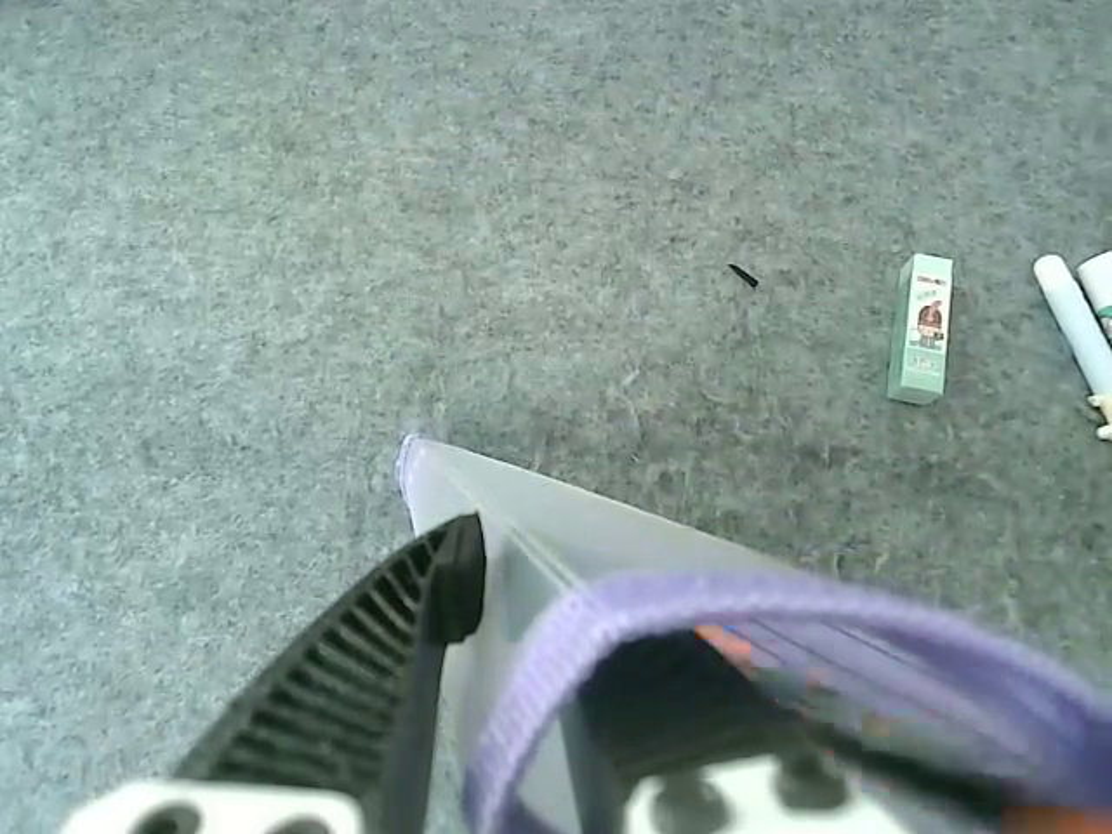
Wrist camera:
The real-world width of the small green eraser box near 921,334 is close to 1.9 cm.
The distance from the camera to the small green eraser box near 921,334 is 28.1 cm.
